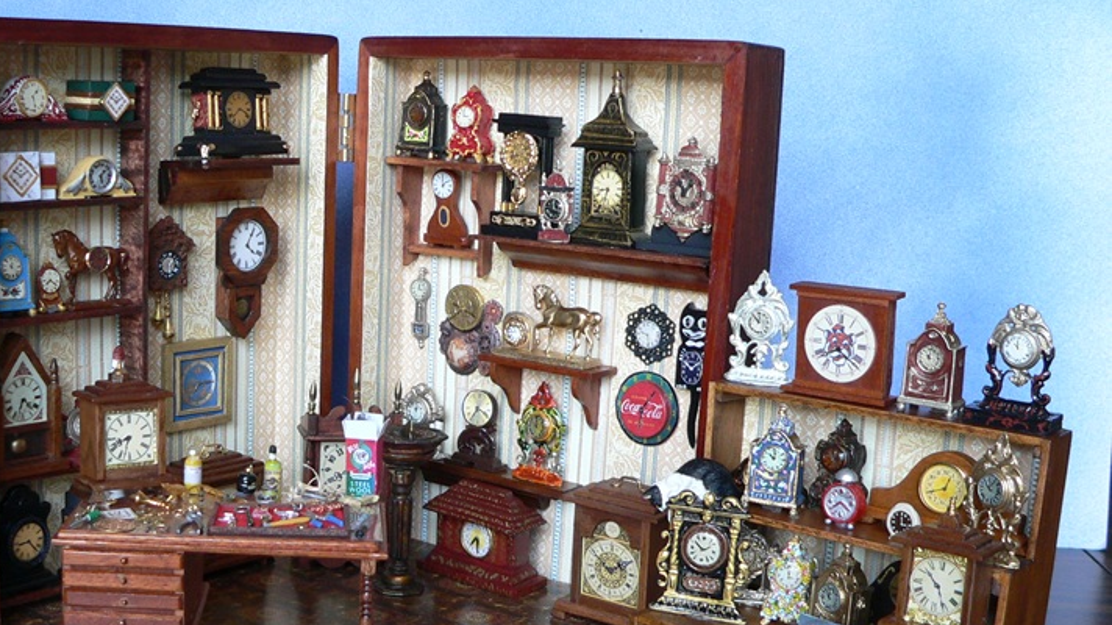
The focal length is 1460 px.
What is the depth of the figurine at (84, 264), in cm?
61.6
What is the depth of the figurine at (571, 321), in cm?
64.9
